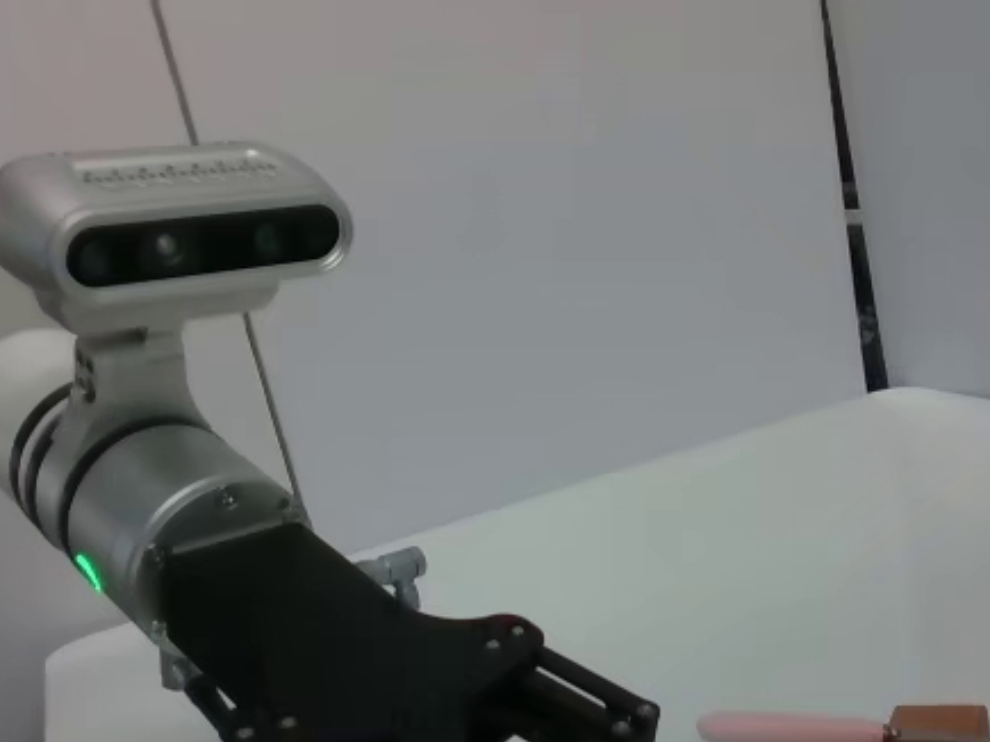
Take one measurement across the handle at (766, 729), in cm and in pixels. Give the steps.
True span ≈ 6.3 cm
Edge pixels: (699, 728), (884, 731)
Span in the image = √((884 - 699)² + (731 - 728)²) = 185 px
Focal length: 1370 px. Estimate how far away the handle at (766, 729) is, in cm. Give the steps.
Depth = focal length × true span / span in the image = 1370 × 6.3 / 185 = 46.7 cm
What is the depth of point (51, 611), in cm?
81.0
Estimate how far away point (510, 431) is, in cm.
91.4
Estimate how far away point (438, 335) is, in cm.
88.3
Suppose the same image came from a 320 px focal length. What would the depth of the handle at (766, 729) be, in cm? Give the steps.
Depth = focal length × true span / span in the image = 320 × 6.3 / 185 = 10.9 cm
